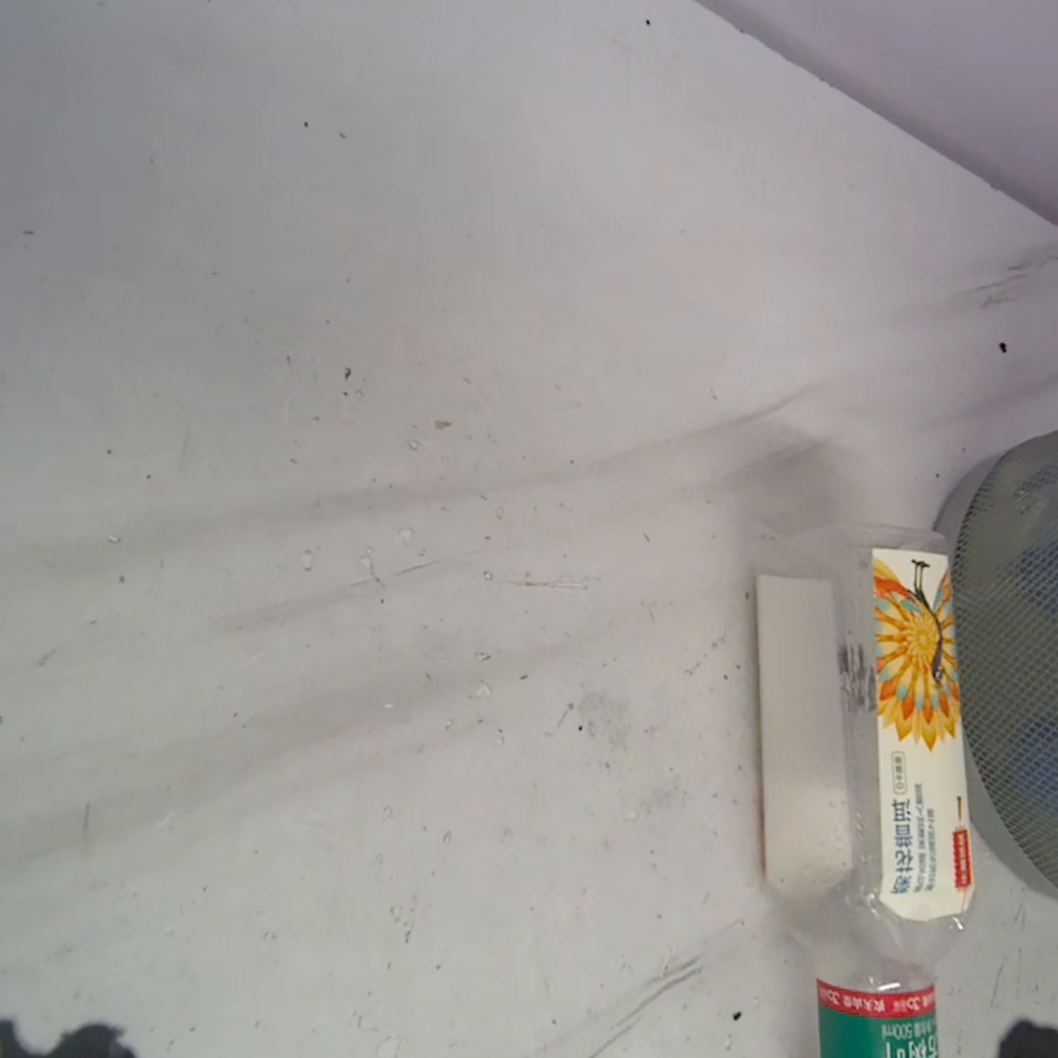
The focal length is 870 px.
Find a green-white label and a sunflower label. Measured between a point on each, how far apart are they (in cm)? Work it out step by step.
Green-white label: at (872, 1028), depth ≈ 28.9 cm
Sunflower label: at (923, 817), depth ≈ 28.7 cm
Gap in the image plane ≈ 6.8 cm
Depth gap = 28.9 - 28.7 = 0.2 cm
Straight-line distance = sqrt(gap in the image plane^2 + depth gap^2) = sqrt(6.8^2 + 0.2^2) = 6.8 cm
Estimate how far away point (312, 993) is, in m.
0.255
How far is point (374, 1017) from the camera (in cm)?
26.1
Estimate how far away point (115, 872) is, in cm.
23.8
